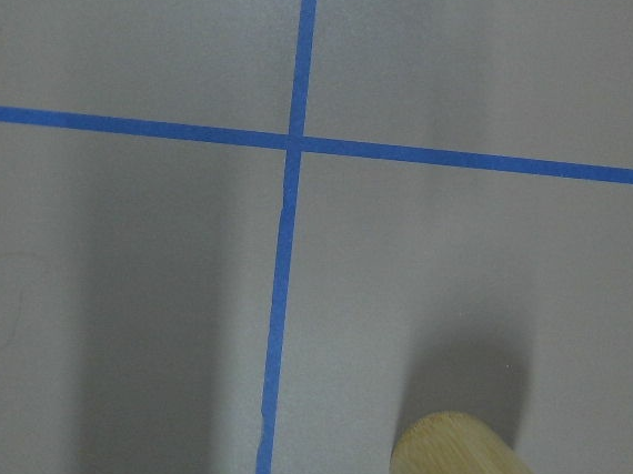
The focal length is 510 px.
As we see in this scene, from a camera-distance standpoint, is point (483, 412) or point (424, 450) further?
point (483, 412)

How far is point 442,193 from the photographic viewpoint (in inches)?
13.44

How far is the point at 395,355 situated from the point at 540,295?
0.348 ft

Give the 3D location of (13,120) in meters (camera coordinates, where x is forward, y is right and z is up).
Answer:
(0.335, -0.196, 0.076)

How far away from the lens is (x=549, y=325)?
346 millimetres

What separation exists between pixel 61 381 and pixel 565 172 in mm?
363

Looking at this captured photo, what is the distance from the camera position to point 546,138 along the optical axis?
0.341 meters

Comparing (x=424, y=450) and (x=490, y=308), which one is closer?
(x=424, y=450)

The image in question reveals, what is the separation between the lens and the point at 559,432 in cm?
34.9

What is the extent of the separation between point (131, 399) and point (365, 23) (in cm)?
29.2

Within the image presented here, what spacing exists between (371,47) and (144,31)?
148mm

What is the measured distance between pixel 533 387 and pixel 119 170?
313mm

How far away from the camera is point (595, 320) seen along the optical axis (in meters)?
0.346

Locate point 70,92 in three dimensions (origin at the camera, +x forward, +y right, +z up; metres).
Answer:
(0.335, -0.159, 0.094)

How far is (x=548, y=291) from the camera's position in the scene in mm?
345

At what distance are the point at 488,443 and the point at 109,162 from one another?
0.957ft

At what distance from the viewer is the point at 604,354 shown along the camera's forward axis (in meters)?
0.347

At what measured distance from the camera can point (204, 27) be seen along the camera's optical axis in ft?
1.097

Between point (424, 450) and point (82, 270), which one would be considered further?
point (82, 270)

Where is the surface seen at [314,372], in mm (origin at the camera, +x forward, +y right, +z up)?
(344, -1, -91)

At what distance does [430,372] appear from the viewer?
0.346m
